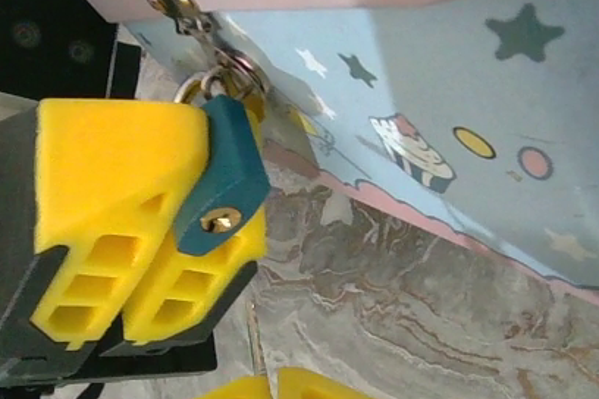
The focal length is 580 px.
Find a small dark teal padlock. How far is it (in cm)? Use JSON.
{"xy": [229, 192], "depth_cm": 10.9}
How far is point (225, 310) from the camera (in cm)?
15.5
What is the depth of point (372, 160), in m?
0.11
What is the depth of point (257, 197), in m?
0.11
